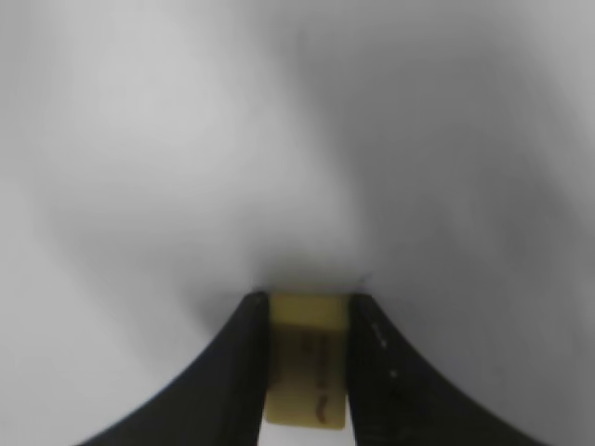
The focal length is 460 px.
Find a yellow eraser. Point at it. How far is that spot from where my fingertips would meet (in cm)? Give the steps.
Where the fingertips would meet: at (307, 340), depth ≈ 12.0 cm
Yellow eraser: at (307, 357), depth ≈ 11.1 cm
Forward = object depth − fingertip depth = 11.1 − 12.0 = -0.9 cm
Right of the fingertips ≈ 0.0 cm
Down from the fingertips ≈ 0.1 cm
Distance = √(forward² + right² + down²) = √((-0.9)² + 0.0² + 0.1²) = 0.9 cm
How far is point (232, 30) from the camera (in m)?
0.102
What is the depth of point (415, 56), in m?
0.102
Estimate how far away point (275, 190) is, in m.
0.116
